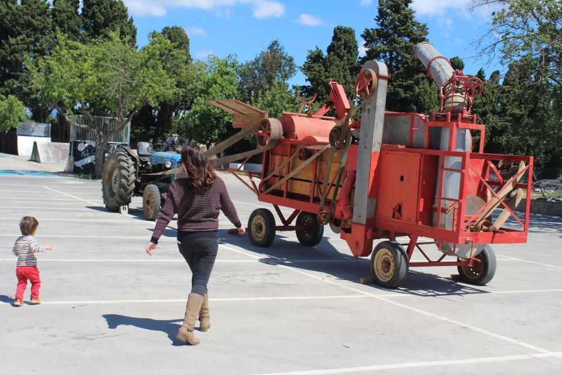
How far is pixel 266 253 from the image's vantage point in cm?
1169

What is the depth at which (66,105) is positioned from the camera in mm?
31405

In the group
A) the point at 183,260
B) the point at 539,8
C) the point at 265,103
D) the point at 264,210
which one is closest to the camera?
the point at 183,260

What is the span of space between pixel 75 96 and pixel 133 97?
9.56 ft

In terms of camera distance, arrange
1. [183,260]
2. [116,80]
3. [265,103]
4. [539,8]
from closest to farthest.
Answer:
[183,260], [539,8], [116,80], [265,103]

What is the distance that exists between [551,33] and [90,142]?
24731mm

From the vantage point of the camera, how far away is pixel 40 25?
60532mm

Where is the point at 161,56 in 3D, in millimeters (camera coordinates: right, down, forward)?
(-7163, -7837, 36618)

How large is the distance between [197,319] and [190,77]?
128 feet

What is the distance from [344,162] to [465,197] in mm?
2512

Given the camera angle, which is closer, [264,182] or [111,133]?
[264,182]

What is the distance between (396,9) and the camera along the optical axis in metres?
48.6

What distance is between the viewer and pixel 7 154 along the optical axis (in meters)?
56.0

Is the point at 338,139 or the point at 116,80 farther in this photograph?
the point at 116,80

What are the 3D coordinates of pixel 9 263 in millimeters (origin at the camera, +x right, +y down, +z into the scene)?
(-4034, 1126, 9101)

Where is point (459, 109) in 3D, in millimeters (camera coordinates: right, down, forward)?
(2609, -1136, 9037)

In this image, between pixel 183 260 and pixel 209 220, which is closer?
pixel 209 220

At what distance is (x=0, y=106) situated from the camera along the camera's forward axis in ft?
173

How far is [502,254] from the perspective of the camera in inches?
539

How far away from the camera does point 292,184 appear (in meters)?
12.1

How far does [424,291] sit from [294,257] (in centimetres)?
292

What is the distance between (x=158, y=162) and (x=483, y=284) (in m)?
10.0

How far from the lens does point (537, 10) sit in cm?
2249
